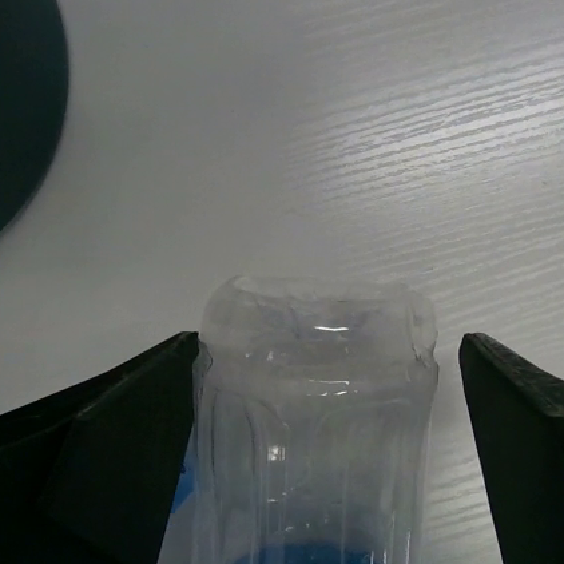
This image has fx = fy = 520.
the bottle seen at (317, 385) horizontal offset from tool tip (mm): 5 to the left
